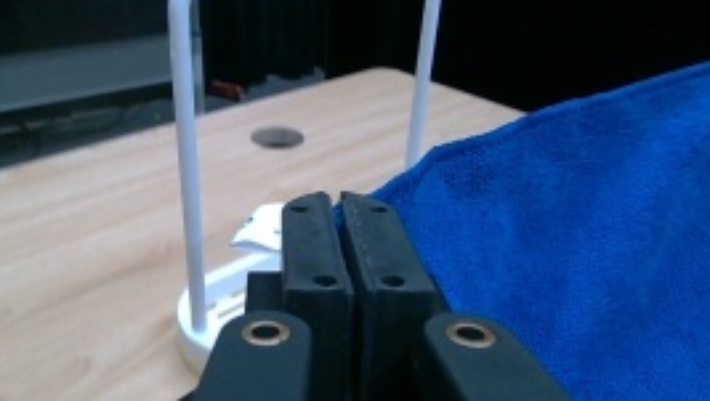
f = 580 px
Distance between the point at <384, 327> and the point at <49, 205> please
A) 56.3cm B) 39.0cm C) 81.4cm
B)
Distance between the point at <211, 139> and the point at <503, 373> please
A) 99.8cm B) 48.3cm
B)
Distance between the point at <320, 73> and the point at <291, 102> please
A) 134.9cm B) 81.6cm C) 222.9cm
C)
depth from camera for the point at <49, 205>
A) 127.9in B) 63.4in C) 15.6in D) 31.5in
C)
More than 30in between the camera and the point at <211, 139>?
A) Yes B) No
B)
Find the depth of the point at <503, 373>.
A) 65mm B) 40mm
A)
